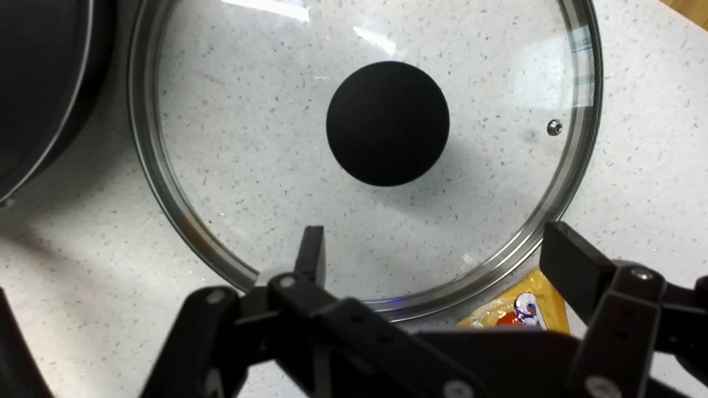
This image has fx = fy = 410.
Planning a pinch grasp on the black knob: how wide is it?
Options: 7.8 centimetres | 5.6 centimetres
5.6 centimetres
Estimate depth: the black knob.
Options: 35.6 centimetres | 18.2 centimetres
18.2 centimetres
